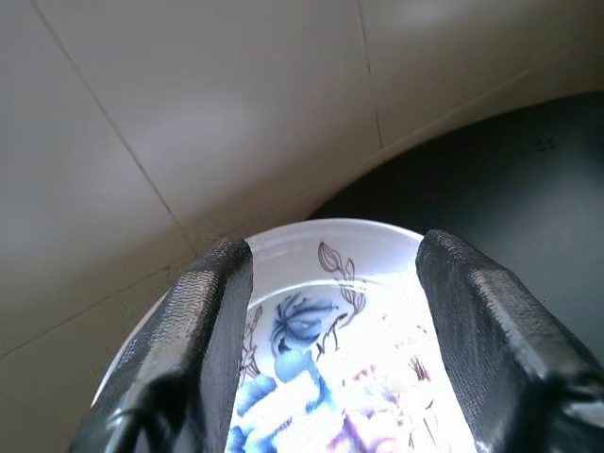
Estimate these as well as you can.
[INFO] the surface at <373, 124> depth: 34.4 cm
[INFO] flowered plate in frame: Y
